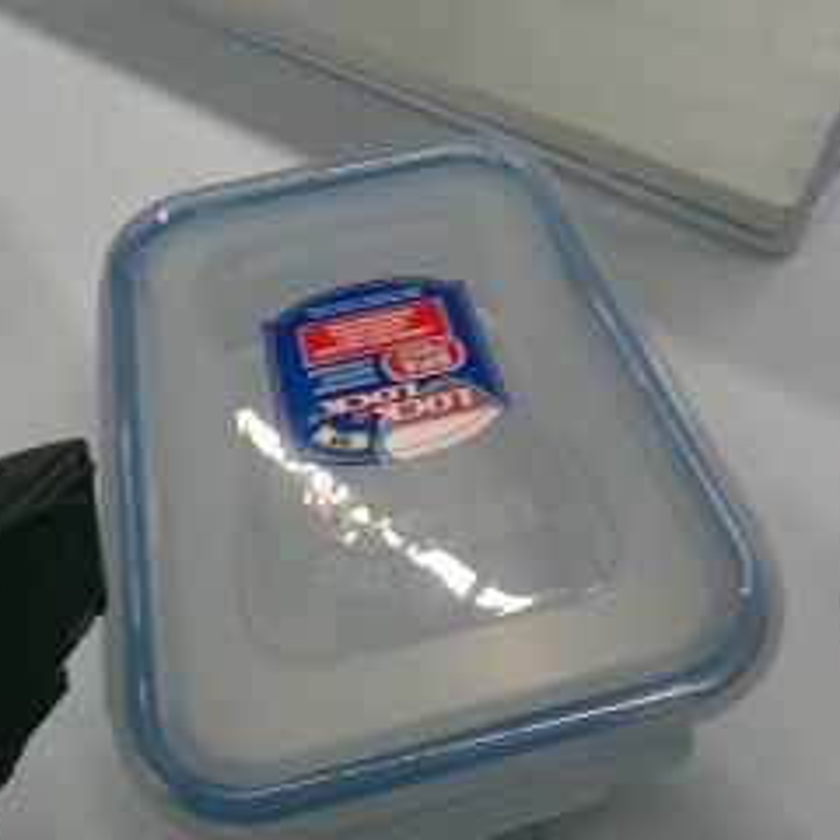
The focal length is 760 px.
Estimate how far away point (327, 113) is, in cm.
26.1
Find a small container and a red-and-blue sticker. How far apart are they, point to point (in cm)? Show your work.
Small container: pixel (362, 274), depth ≈ 14.4 cm
Red-and-blue sticker: pixel (386, 386), depth ≈ 12.9 cm
Gap in the image plane ≈ 2.2 cm
Depth gap = 14.4 − 12.9 = 1.5 cm
Straight-line distance = √(gap in the image plane² + depth gap²) = √(2.2² + 1.5²) = 2.7 cm
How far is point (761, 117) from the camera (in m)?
0.222
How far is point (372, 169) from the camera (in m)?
0.158
